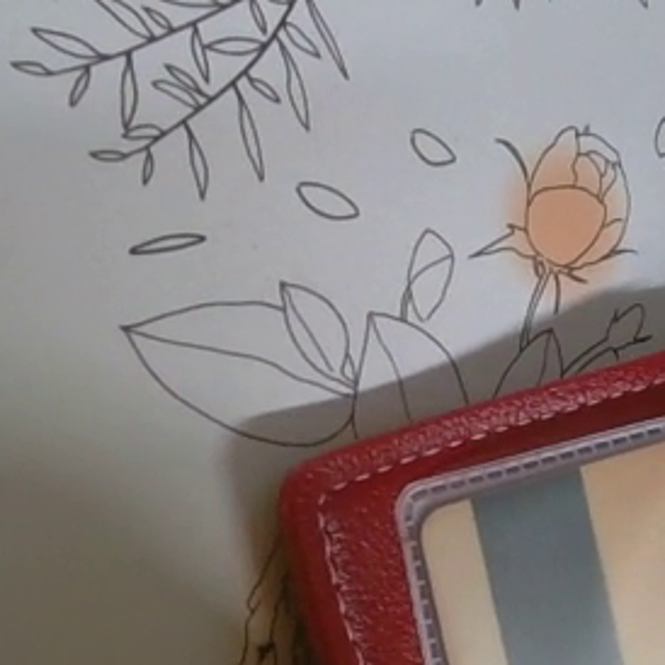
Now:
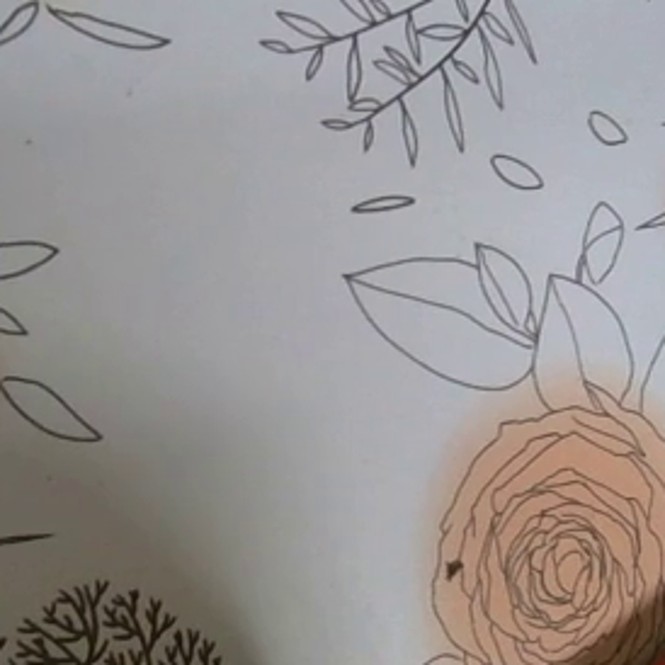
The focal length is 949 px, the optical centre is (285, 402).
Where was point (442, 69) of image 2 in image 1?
[236, 88]
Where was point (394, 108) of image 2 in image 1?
[178, 134]
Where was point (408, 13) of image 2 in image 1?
[194, 26]
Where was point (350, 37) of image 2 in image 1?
[123, 55]
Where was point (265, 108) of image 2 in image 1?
[20, 139]
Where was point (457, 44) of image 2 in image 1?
[253, 60]
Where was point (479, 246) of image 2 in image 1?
[284, 285]
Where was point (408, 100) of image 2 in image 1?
[196, 125]
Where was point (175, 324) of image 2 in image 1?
out of view
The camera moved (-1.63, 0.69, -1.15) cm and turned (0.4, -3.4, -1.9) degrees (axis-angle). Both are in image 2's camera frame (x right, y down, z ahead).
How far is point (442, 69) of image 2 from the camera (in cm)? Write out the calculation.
In image 1: (236, 88)
Lens distortion: small
Without the rotation = (236, 88) rotated by (-0.4, 3.4, 1.9) degrees = (303, 95)
Shift in x = 303 - 442 = -139 px
Pixels from centre = 303 - 285 = 18 px
Depth = (focal length * move right - pixels from centre * move ahead) / shift = (949 * (-1.63) - 18 * (-1.15)) / (-139) = (-1546.87 - (-20.7)) / (-139) = -1526.17 / (-139) = 11.0 cm
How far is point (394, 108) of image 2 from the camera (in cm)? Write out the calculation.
In image 1: (178, 134)
Lens distortion: small
Without the rotation = (178, 134) rotated by (-0.4, 3.4, 1.9) degrees = (244, 140)
Shift in x = 244 - 394 = -150 px
Pixels from centre = 244 - 285 = -41 px
Depth = (focal length * move right - pixels from centre * move ahead) / shift = (949 * (-1.63) - (-41) * (-1.15)) / (-150) = (-1546.87 - 47.15) / (-150) = -1594.02 / (-150) = 10.6 cm
